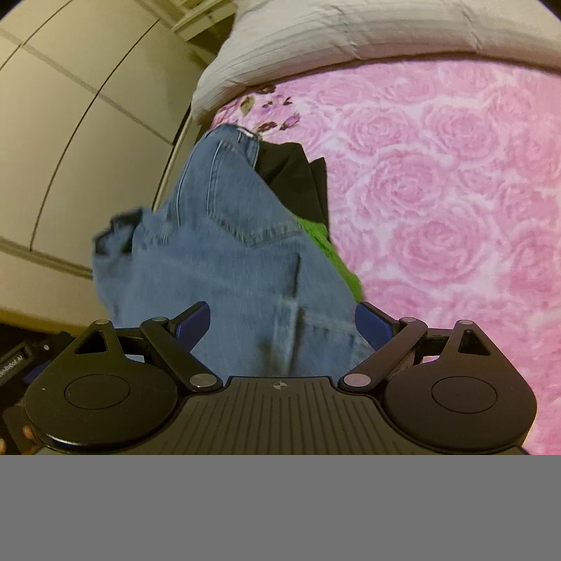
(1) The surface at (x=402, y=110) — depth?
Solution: 36.5 cm
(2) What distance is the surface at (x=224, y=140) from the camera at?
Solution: 42.0 cm
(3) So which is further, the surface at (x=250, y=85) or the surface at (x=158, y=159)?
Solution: the surface at (x=158, y=159)
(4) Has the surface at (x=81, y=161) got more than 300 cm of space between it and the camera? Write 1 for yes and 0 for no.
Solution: 0
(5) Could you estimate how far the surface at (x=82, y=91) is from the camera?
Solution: 113.4 cm
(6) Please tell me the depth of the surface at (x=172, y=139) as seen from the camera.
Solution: 181.6 cm
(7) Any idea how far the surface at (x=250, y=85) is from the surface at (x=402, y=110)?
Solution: 37.6 cm
